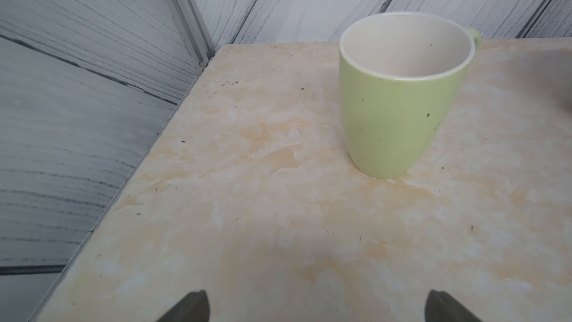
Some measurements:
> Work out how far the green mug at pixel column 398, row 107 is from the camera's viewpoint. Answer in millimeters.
138 millimeters
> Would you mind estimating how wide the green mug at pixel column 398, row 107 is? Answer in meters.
0.074 meters
